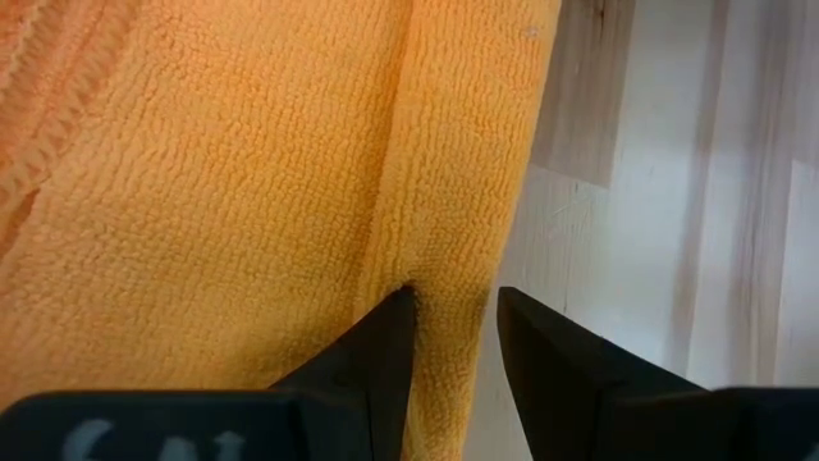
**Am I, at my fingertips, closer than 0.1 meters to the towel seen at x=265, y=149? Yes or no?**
yes

